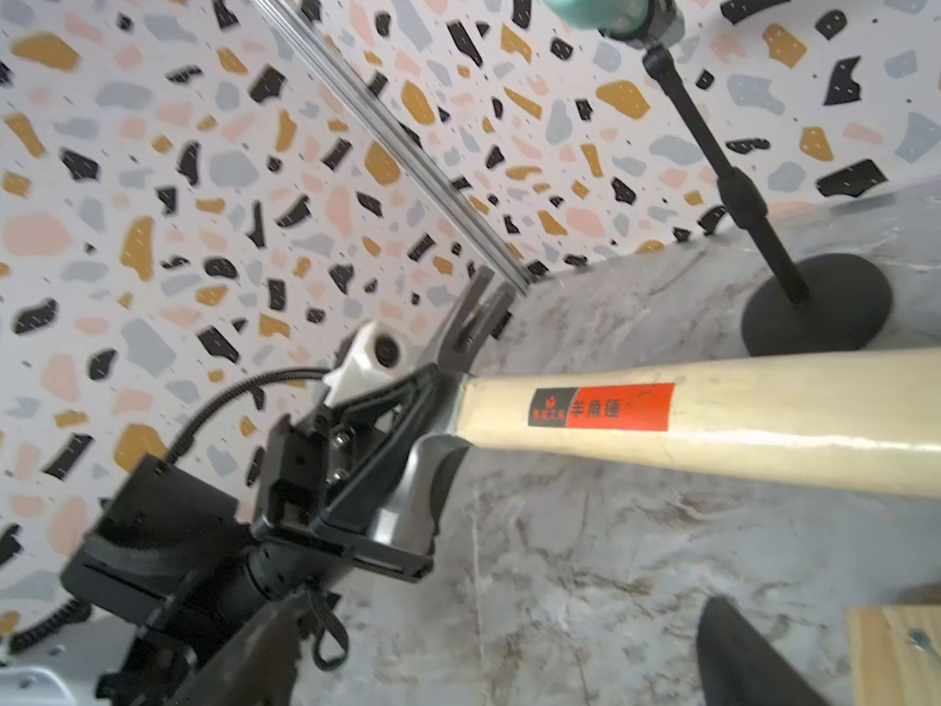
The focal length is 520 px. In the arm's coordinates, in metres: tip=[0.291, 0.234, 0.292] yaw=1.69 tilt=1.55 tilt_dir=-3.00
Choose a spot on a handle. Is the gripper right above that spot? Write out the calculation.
Handle: pixel (893, 417)
Where the gripper would land: below the picture
Offset right in the picture ≈ 0.078 m
Offset up in the picture ≈ 0.031 m
Picture right, in the arm's axes = (cos(yaw), sin(yaw)) = (cos(1.69), sin(1.69)) = (-0.119, 0.993)
Picture up, in the arm's axes = (-sin(yaw), cos(yaw)) = (-0.993, -0.119)
Move = offset right * picture right + offset up * picture up = 0.078 * (-0.119, 0.993) + 0.031 * (-0.993, -0.119) = (-0.040, 0.074) m
Goal = tip + move = (0.291, 0.234) + (-0.040, 0.074) = (0.251, 0.308) m
Length of the move = sqrt((-0.040)^2 + 0.074^2) = 0.084 m
Lined up (within 0.02 m)? 0.084 >= 0.02, so no
